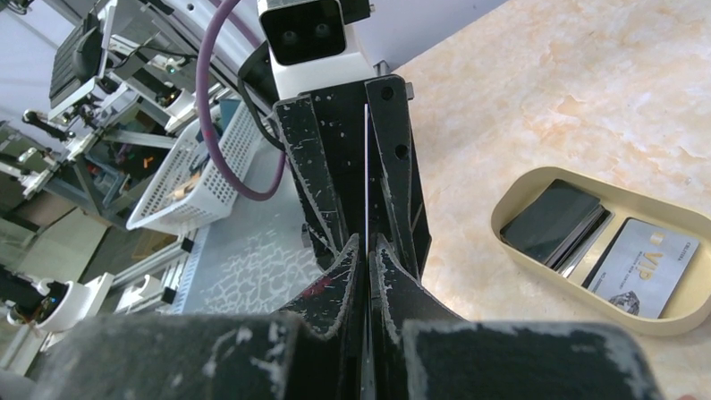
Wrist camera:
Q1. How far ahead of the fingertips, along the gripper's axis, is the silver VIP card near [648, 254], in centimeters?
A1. about 8.7 centimeters

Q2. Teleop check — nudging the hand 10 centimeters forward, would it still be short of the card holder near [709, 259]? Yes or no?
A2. no

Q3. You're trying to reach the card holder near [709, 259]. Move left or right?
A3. right

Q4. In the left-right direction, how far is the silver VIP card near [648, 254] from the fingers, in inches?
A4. right by 9.2 inches

